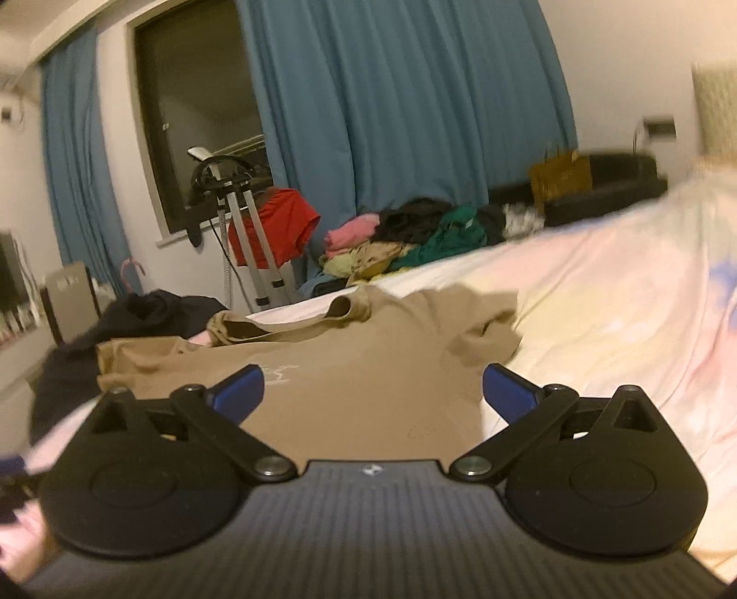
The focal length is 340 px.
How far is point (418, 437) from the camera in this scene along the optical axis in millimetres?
297

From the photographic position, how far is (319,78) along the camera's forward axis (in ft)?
4.51

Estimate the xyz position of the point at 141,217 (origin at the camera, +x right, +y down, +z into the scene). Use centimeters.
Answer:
(-126.0, -37.0, 151.4)

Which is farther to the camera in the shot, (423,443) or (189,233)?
(189,233)

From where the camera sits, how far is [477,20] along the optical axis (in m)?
1.37

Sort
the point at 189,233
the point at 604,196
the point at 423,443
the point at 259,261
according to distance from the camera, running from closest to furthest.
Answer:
the point at 423,443 → the point at 604,196 → the point at 259,261 → the point at 189,233

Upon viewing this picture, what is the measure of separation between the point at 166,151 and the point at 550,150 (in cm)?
216.5

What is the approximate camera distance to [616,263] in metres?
0.48

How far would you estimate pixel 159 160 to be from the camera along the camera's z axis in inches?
61.05

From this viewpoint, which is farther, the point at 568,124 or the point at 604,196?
the point at 568,124

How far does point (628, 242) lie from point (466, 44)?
4.849ft

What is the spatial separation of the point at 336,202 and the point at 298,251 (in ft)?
1.14

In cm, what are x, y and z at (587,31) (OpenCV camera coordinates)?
(108.6, -130.1, 111.8)

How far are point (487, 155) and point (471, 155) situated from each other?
0.319 ft

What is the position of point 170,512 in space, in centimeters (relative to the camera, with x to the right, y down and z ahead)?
(-3.5, 3.9, 4.1)

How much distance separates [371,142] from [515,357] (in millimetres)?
1379

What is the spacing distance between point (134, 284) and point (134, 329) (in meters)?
1.35

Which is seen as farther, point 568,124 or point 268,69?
point 568,124

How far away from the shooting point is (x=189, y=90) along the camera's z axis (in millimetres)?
1480

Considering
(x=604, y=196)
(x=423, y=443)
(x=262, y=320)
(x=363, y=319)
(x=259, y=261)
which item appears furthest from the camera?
(x=259, y=261)

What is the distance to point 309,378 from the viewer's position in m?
0.41

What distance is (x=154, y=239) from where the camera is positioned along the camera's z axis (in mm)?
1558

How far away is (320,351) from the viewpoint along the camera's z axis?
46.3 cm
